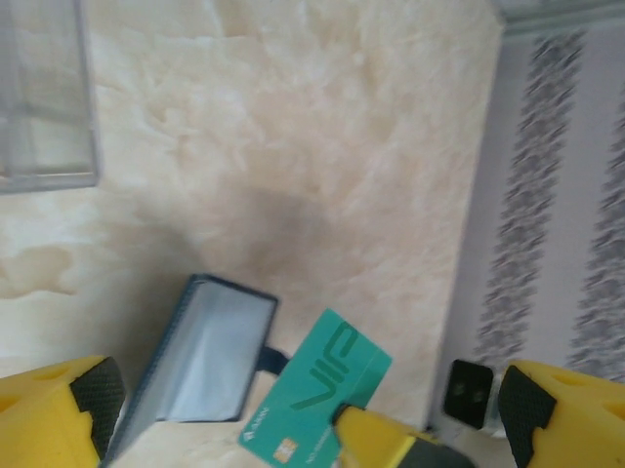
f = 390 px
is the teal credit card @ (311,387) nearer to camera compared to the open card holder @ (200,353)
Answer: Yes.
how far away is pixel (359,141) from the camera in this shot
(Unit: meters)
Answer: About 0.379 meters.
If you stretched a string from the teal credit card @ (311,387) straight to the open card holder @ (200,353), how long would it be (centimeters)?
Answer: About 9.4 centimeters.
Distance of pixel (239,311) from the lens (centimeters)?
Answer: About 28.7 centimeters.
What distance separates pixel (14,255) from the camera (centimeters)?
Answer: About 18.5 centimeters.
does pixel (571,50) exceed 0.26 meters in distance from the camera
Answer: Yes.
